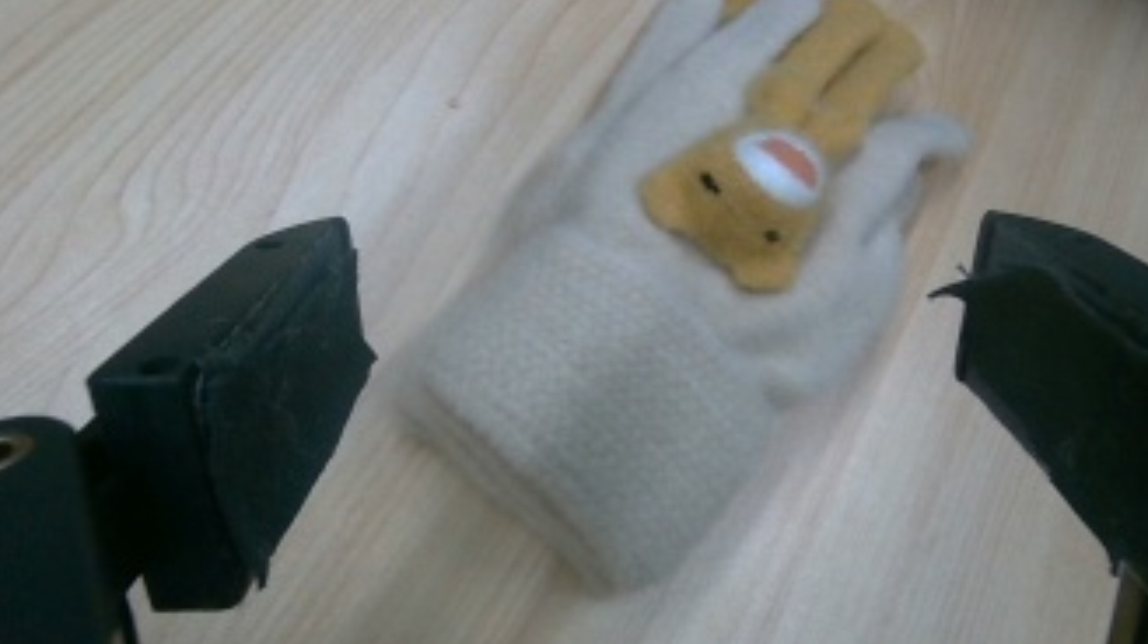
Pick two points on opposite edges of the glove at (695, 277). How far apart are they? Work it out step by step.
True size: about 8.9 cm
Edges: (546, 162), (831, 382)
Size in the image = sqrt((831 - 546)^2 + (382 - 162)^2) = 360 px
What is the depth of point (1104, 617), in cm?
20.1
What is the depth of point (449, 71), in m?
0.23
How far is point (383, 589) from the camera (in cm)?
17.0
